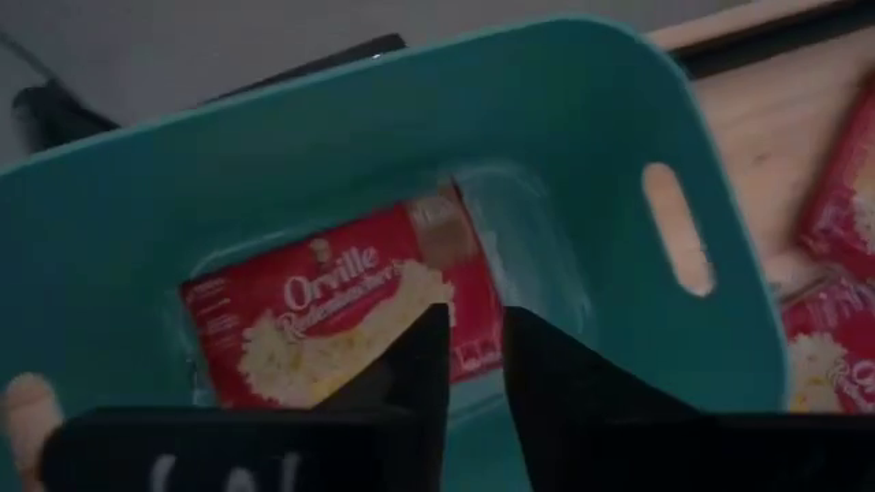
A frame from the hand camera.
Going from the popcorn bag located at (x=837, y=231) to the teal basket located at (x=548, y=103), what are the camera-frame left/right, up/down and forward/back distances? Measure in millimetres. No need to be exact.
206 mm to the left, 59 mm up and 72 mm back
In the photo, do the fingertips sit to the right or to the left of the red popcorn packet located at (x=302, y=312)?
right
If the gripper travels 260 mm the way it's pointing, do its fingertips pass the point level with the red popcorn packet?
yes
